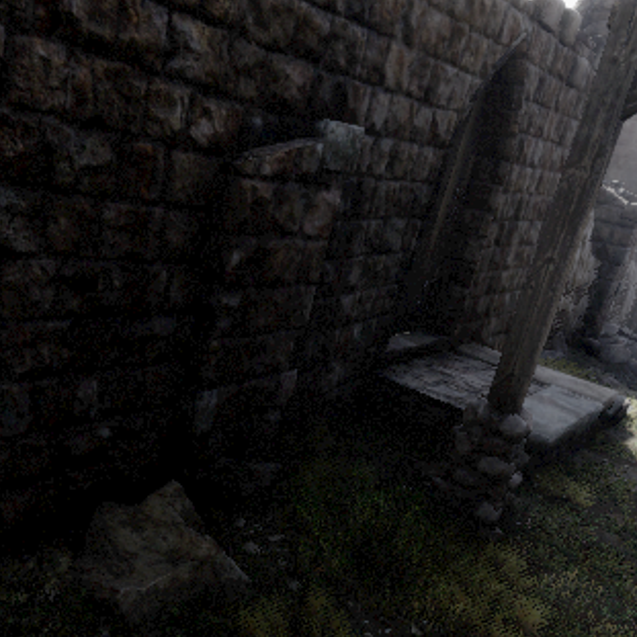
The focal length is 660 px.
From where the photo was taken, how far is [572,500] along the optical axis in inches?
303

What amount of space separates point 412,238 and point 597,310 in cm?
1066

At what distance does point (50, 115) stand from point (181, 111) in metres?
1.05

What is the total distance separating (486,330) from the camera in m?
11.8

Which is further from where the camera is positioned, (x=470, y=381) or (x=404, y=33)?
(x=470, y=381)

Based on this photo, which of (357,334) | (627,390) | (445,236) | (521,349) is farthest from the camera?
(627,390)

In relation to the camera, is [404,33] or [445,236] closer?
[404,33]

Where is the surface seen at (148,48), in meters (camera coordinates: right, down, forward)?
(-1.10, -1.70, 4.28)

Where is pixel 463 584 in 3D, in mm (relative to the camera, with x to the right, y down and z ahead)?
(1210, 2262, 5456)

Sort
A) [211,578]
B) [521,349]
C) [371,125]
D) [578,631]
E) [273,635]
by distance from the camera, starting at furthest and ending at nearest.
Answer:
[371,125] → [521,349] → [578,631] → [211,578] → [273,635]

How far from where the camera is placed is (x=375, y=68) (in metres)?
6.41

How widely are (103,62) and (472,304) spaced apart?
26.0ft

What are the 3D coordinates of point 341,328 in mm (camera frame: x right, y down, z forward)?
(230, 151, 7593)

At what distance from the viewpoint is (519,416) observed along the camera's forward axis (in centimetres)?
635

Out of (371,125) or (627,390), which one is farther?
(627,390)

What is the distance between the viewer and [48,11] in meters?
3.66

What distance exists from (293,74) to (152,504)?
3.60m

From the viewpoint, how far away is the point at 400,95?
6.95 meters

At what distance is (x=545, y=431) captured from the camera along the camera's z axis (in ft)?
25.8

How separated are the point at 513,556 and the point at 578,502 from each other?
2139 millimetres

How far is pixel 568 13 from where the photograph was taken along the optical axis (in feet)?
31.8

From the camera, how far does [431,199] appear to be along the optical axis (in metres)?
8.38

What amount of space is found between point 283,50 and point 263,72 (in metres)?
0.27
